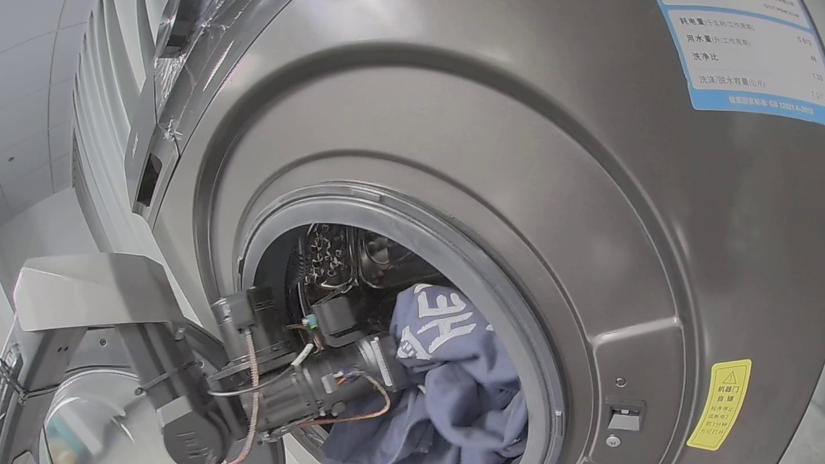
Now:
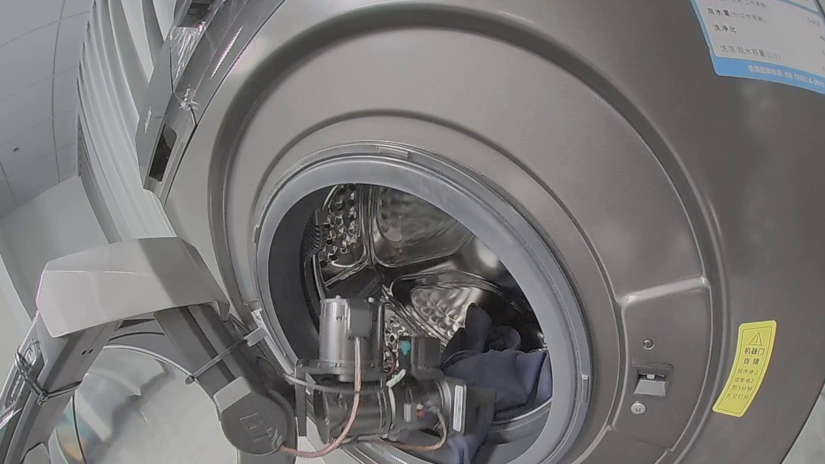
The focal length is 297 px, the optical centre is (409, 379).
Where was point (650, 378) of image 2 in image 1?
[624, 413]
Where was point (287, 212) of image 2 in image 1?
[268, 246]
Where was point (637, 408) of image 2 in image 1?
[612, 441]
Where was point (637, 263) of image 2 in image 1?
[608, 304]
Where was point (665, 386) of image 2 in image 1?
[639, 421]
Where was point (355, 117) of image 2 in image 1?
[330, 156]
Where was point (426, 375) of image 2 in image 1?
moved
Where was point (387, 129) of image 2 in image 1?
[360, 170]
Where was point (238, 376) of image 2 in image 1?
moved
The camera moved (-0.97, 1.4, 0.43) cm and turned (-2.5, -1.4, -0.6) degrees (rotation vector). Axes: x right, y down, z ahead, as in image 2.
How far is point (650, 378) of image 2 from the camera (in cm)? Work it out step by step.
Match in image 1: (624, 413)
Lens distortion: too large to triangulate
Estimated depth ≈ 13.0 cm
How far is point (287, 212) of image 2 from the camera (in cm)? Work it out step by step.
Match in image 1: (268, 246)
Lens distortion: too large to triangulate
Estimated depth ≈ 19.3 cm
